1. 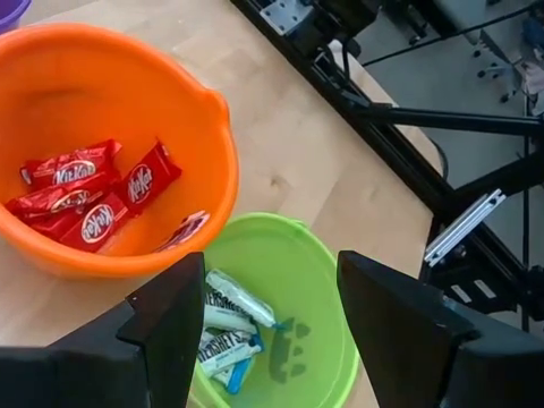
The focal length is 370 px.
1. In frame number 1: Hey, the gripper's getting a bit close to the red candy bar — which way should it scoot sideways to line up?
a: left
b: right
a
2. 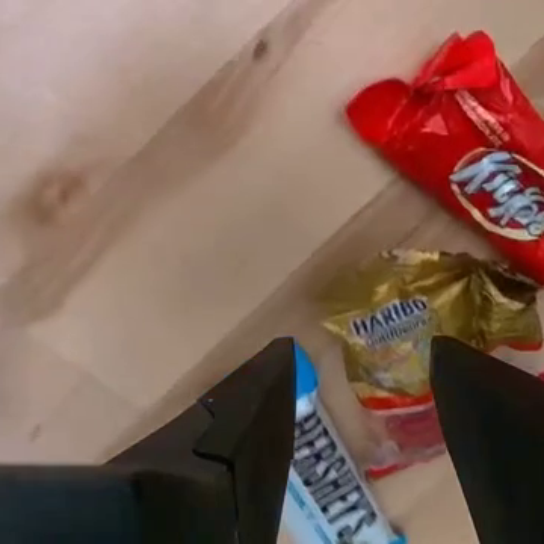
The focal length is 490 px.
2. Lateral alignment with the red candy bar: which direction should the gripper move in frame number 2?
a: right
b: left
a
